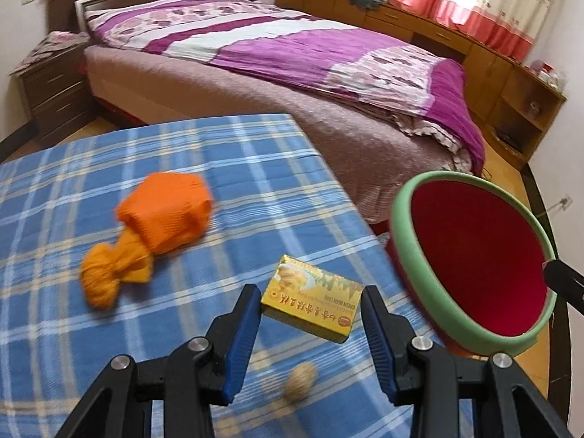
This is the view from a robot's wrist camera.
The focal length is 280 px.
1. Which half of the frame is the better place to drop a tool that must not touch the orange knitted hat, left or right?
Right.
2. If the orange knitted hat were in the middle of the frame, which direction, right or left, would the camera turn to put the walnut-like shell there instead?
Right.
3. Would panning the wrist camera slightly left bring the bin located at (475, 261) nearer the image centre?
No.
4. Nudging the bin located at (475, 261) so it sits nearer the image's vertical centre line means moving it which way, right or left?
Left.
